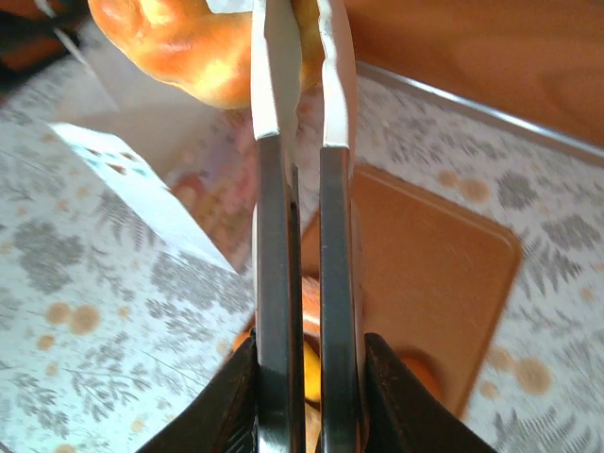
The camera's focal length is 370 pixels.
| Distance (the bag at (132, 189), the donut at (184, 42)) | 0.25 m |
| camera depth of the bag at (132, 189) | 0.34 m |
| depth order the surface at (135, 398) vs the donut at (184, 42) - farther | the surface at (135, 398) |
| the surface at (138, 240) distance from viewpoint | 0.52 m |
| camera-to-surface at (428, 211) distance | 0.51 m |
